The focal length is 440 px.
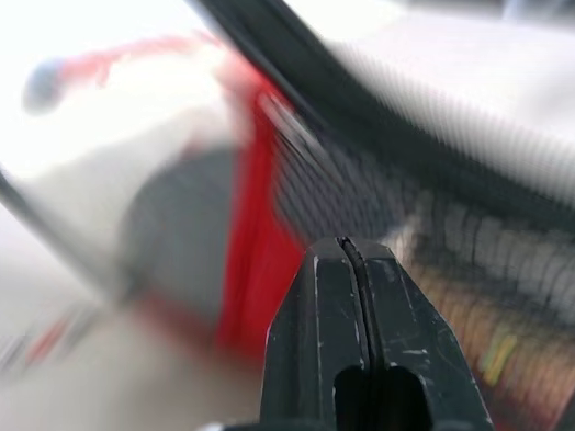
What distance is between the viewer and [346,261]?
0.076 m

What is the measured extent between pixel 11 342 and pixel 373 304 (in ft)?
0.651

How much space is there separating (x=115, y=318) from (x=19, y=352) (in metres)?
0.042

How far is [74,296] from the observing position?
0.219m

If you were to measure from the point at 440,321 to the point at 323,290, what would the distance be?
20mm

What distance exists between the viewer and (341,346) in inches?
2.37

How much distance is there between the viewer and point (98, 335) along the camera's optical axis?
0.203 m

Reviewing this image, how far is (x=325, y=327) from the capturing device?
6.2 centimetres

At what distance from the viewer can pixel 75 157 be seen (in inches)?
12.58

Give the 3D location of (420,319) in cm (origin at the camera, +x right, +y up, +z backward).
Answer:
(2.1, -1.6, -6.6)

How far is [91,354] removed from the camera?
0.195m

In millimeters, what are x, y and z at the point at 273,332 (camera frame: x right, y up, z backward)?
(-2, -19, -69)

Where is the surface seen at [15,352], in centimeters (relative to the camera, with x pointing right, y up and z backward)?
(-12.1, -6.2, -19.7)

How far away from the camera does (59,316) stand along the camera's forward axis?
0.212 meters

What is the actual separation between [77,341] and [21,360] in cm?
2.3

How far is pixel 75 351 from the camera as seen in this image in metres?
0.197
